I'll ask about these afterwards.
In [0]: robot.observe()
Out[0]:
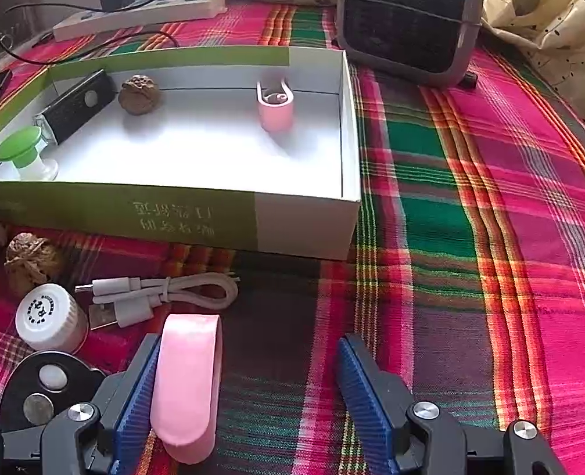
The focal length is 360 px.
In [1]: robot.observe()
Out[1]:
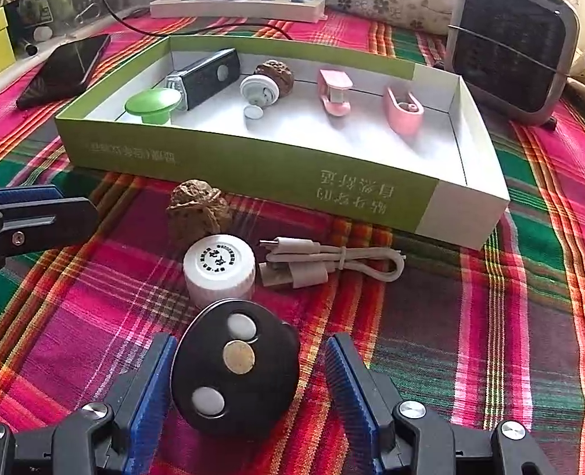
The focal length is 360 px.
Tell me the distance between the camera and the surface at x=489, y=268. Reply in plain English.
The surface at x=489, y=268 is at a depth of 6.2 inches.
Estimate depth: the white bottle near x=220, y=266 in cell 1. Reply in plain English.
The range from the camera to the white bottle near x=220, y=266 in cell 1 is 5.0 inches.
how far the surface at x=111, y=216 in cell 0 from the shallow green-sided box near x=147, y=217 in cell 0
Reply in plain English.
The Euclidean distance from the surface at x=111, y=216 in cell 0 to the shallow green-sided box near x=147, y=217 in cell 0 measures 0.7 inches.
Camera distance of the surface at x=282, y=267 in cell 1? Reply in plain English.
The depth at the surface at x=282, y=267 in cell 1 is 5.7 inches.
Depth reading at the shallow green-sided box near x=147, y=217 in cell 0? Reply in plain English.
The camera's distance to the shallow green-sided box near x=147, y=217 in cell 0 comes out to 5.5 inches.
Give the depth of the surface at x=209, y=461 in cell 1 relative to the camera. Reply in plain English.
The surface at x=209, y=461 in cell 1 appears at a camera distance of 3.8 inches.
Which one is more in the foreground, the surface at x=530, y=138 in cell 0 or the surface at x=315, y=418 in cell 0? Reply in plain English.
From the camera's viewpoint, the closer of the surface at x=530, y=138 in cell 0 and the surface at x=315, y=418 in cell 0 is the surface at x=315, y=418 in cell 0.
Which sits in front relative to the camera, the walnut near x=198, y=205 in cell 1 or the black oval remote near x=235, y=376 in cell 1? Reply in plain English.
Of the black oval remote near x=235, y=376 in cell 1 and the walnut near x=198, y=205 in cell 1, the one nearer the lens is the black oval remote.
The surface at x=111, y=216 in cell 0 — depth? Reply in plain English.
The camera is separated from the surface at x=111, y=216 in cell 0 by 5.6 inches.
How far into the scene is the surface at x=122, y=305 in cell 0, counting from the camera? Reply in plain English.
The surface at x=122, y=305 in cell 0 lies at roughly 4.8 inches from the camera.
